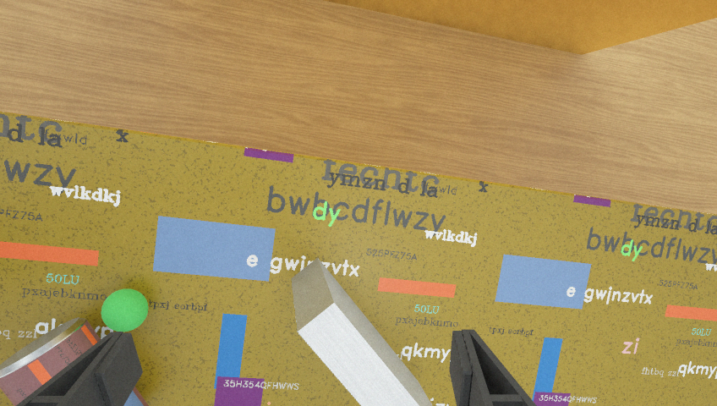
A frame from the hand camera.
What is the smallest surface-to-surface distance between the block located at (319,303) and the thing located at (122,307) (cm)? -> 13.0 cm
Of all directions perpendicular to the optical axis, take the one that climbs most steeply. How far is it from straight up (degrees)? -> 77 degrees
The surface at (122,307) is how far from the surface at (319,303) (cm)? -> 17.9 cm
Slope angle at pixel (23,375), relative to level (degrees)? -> 0 degrees
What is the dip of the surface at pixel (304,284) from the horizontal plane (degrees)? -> 90 degrees
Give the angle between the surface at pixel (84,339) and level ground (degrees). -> 77 degrees
